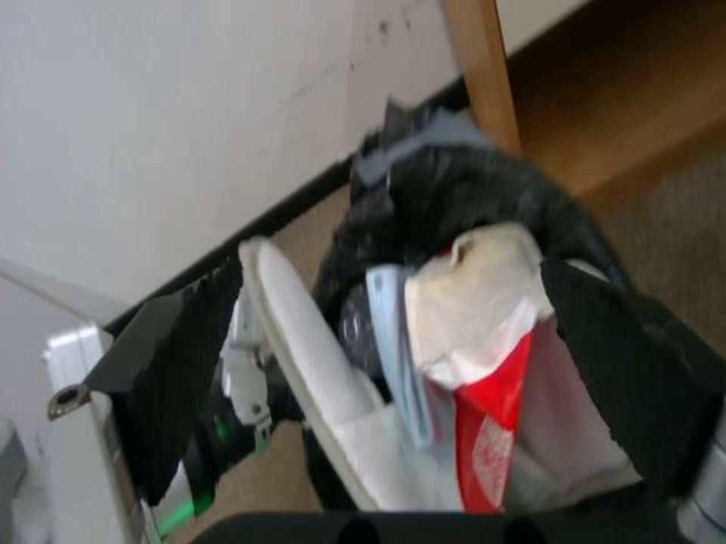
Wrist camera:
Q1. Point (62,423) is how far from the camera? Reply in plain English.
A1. Point (62,423) appears at a camera distance of 64 millimetres.

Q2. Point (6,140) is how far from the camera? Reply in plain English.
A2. Point (6,140) appears at a camera distance of 681 millimetres.

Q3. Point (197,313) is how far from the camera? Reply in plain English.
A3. Point (197,313) appears at a camera distance of 98 millimetres.

